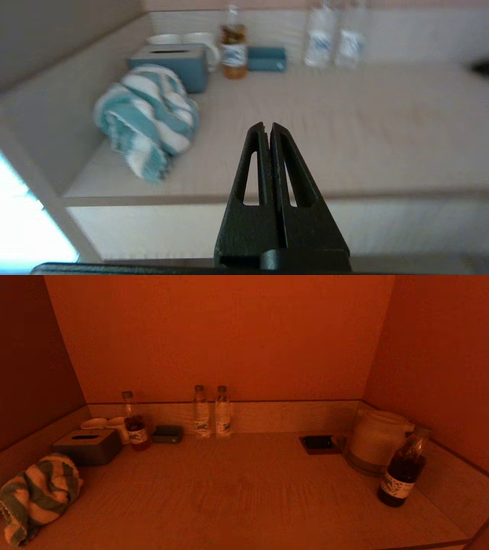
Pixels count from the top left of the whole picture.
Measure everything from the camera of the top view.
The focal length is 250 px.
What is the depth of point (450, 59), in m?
0.76
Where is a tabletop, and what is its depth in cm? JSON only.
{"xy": [306, 125], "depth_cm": 48.4}
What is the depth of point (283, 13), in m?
0.68
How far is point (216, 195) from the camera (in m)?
0.35
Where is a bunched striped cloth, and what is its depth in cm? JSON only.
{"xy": [144, 119], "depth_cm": 37.6}
